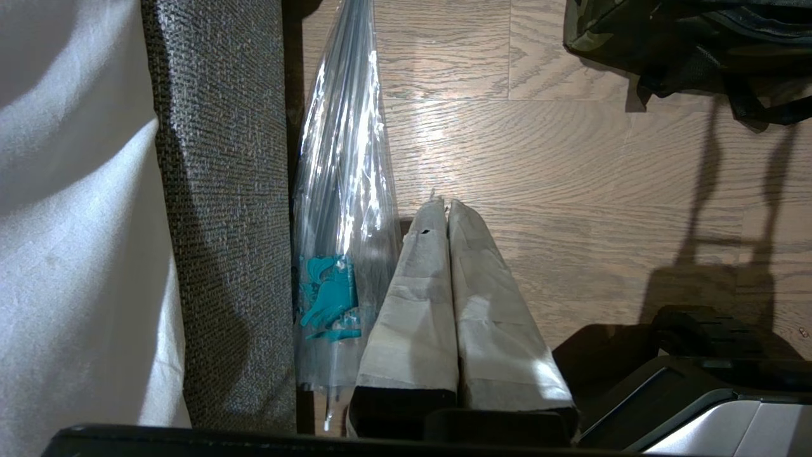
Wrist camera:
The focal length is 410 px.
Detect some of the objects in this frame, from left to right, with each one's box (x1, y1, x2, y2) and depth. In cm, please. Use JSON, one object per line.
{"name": "white bed sheet", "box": [0, 0, 189, 456], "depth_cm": 15.9}
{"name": "clear plastic bag", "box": [292, 0, 401, 430], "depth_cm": 47.1}
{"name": "black bag", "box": [564, 0, 812, 125], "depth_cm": 41.1}

